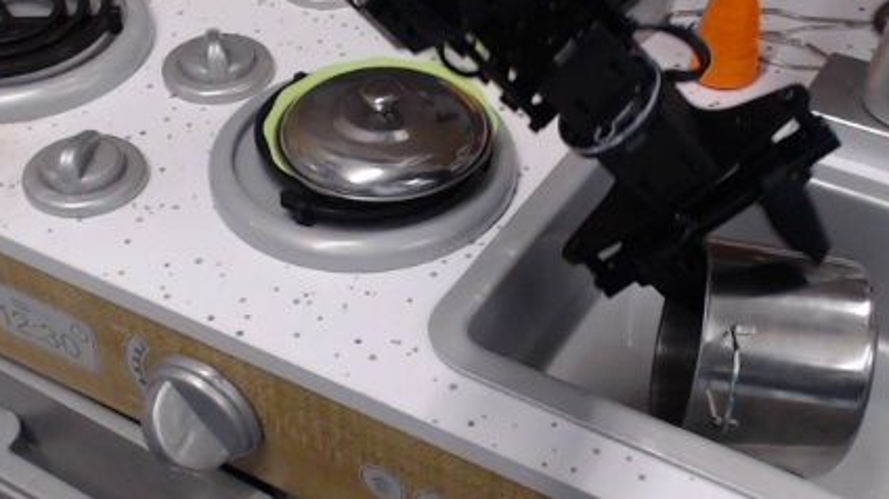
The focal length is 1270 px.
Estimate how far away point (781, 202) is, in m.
0.46
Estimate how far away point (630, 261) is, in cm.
47.4
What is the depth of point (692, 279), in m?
0.48
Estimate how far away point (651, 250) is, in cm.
47.0
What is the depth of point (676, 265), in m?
0.47
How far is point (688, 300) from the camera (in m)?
0.49
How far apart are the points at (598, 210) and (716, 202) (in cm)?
4.3
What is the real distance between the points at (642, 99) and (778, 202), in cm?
7.2
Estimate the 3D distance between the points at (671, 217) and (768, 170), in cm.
4.1
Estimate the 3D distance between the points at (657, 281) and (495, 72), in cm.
12.0
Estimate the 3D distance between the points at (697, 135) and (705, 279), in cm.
7.1
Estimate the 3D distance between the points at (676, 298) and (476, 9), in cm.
16.9
